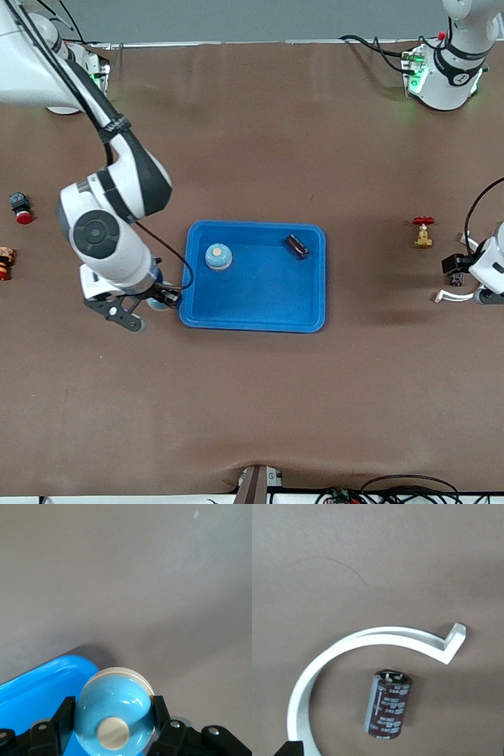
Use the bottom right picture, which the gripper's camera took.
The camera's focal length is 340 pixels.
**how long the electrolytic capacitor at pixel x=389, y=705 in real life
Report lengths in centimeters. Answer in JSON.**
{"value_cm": 5.2}

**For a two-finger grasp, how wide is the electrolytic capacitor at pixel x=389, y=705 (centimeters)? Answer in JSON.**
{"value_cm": 2.8}

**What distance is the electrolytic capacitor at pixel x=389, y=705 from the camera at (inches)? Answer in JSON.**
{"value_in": 9.8}

